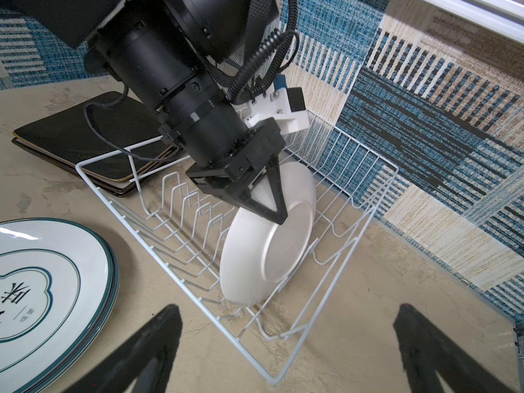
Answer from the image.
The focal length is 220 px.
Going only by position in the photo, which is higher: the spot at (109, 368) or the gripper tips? the gripper tips
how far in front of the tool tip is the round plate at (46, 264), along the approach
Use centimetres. 16.1
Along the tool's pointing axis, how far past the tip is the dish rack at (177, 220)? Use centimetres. 27.0
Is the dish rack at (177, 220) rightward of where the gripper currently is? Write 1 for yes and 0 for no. 0
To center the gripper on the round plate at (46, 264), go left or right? left
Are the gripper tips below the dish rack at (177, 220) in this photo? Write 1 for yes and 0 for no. 1
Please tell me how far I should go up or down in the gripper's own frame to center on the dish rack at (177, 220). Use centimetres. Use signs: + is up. -12.7
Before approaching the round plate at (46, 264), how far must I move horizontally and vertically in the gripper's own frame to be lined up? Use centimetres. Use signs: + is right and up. -31.4, -11.9
